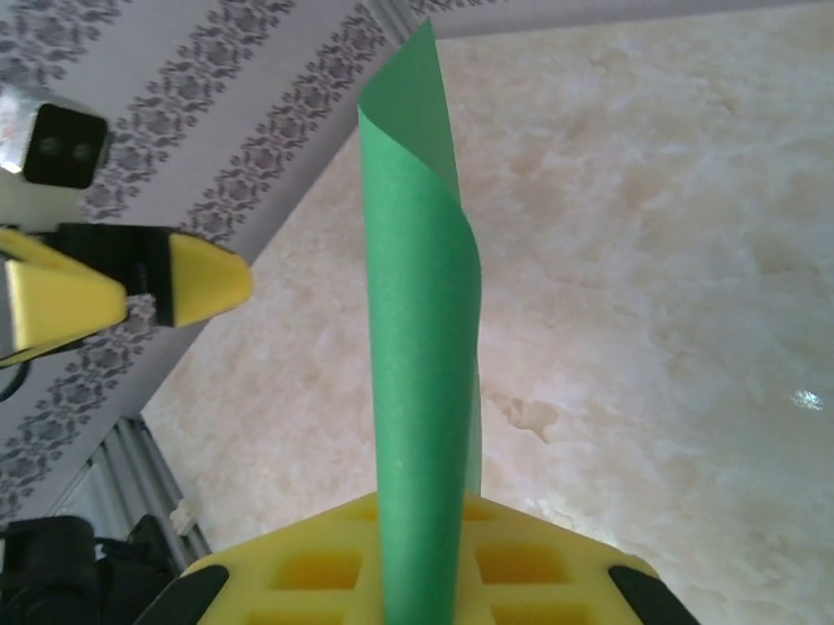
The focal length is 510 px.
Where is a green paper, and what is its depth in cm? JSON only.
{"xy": [424, 266], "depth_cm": 5.6}
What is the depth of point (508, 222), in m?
0.497
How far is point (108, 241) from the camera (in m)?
0.275
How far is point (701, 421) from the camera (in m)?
0.319
